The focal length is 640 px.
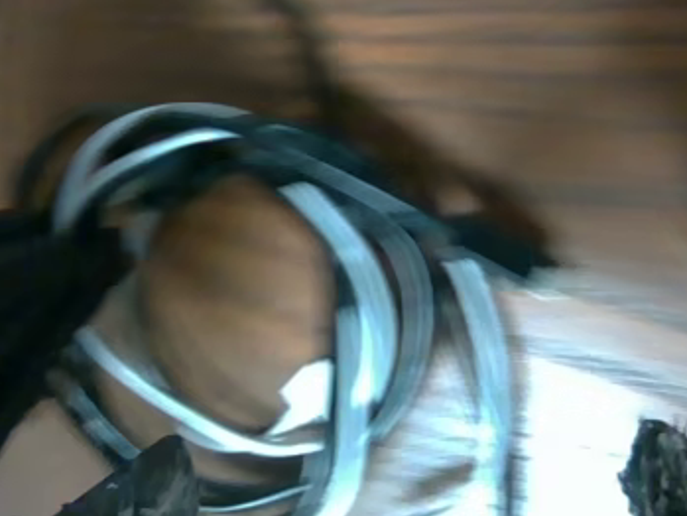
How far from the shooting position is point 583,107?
0.127 metres

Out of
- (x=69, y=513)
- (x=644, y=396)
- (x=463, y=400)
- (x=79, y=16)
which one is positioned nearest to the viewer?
(x=69, y=513)

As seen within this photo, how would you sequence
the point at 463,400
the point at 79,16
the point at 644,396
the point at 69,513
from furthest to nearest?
the point at 79,16 → the point at 463,400 → the point at 644,396 → the point at 69,513

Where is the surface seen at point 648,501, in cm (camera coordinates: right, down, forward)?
(4.1, 3.3, 8.3)

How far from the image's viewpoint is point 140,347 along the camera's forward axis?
20.8 cm

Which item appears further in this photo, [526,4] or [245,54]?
[245,54]

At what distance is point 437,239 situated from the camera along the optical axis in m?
0.147

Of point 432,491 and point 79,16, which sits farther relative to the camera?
point 79,16

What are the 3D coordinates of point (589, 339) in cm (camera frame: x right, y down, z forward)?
(5.3, 1.8, 13.4)

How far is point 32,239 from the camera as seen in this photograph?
18.0 centimetres

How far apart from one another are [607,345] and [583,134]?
0.045m

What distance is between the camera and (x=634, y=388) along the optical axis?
130 mm

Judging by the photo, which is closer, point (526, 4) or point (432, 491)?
point (526, 4)

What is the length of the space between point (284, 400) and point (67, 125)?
112mm

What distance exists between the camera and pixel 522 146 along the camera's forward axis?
0.135 metres

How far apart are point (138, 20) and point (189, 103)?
30 mm

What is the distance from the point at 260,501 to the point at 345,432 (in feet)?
0.154

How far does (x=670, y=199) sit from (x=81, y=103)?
0.562 feet

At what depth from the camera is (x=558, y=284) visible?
0.135m

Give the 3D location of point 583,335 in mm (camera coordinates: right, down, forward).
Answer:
(52, 17, 134)

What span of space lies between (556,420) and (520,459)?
0.014m

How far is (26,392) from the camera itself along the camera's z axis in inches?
6.79

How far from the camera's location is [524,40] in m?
0.131
